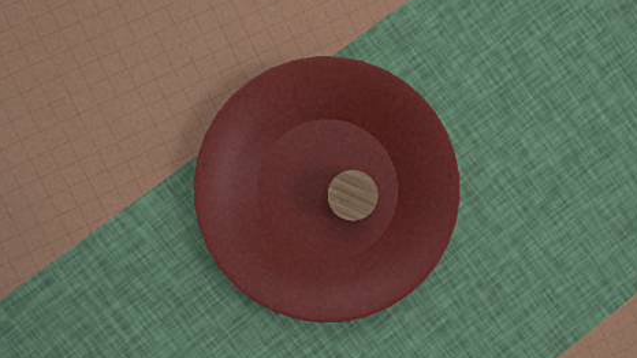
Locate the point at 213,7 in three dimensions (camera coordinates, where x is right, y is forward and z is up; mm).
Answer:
(-58, 319, 96)

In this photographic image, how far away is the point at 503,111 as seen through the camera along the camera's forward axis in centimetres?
32.3

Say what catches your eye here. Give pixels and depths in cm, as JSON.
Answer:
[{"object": "plate", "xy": [289, 176], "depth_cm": 31.3}, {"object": "cylinder", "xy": [351, 196], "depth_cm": 28.9}]

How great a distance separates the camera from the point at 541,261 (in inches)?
12.63

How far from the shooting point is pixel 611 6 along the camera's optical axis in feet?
1.07

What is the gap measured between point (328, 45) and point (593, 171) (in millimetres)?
174

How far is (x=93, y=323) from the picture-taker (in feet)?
1.02

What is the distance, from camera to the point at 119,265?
31.2 cm

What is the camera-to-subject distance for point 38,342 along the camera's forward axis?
309mm

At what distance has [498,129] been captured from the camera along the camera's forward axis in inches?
12.69

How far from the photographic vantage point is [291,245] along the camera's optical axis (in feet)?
1.02

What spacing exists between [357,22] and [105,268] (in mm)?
198

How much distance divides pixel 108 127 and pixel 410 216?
17.5cm

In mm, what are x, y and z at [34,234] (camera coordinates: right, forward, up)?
(-155, 311, -31)
